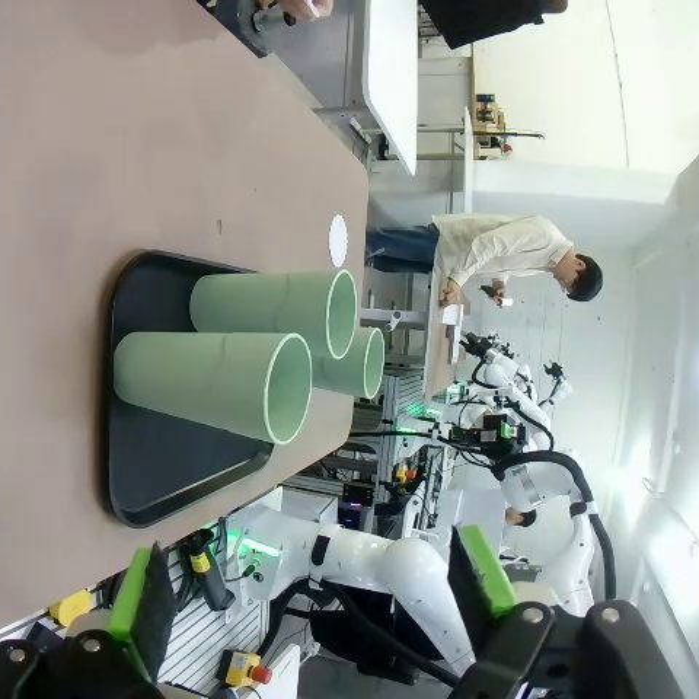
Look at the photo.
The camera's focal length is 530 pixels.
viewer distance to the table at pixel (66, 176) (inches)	14
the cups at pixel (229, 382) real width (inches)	3
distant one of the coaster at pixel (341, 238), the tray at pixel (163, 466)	coaster
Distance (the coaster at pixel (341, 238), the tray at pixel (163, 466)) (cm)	58
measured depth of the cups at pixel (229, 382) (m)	0.38
